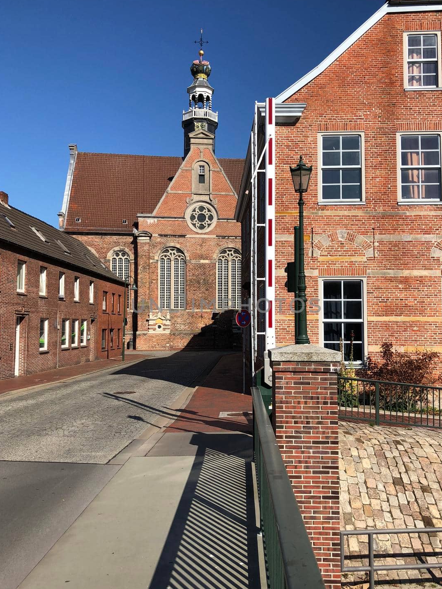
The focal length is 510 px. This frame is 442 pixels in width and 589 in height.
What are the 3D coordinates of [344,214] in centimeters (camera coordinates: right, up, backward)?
(325, 211, -1328)

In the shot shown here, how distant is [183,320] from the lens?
4824 cm

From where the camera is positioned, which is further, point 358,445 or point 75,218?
point 75,218

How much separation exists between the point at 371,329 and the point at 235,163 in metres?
46.8

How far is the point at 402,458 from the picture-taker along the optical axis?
28.2 ft

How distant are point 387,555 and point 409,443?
2.09m

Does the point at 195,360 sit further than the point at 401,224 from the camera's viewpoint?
Yes

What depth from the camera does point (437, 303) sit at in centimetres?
1296

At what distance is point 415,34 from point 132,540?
1392 cm

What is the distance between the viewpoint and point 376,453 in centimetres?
867

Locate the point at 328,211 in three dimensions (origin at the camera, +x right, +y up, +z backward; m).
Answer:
(2.83, 2.17, -13.31)

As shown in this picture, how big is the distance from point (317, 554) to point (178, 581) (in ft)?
5.12

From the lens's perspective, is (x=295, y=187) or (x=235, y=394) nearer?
(x=295, y=187)

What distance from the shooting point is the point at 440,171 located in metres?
13.2

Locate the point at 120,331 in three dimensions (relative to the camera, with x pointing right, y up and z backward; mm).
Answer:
(-8130, -2949, -40860)

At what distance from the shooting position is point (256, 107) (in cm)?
1400

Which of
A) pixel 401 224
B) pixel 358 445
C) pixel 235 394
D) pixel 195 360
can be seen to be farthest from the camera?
pixel 195 360

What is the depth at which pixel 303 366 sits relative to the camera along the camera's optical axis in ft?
16.2

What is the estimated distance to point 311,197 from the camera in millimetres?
13420

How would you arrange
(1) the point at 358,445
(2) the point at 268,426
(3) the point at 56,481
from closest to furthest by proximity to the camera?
(2) the point at 268,426, (3) the point at 56,481, (1) the point at 358,445

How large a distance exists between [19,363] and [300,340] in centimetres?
1851

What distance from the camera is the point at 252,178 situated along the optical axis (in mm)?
14742

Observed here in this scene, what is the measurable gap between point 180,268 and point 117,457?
135ft
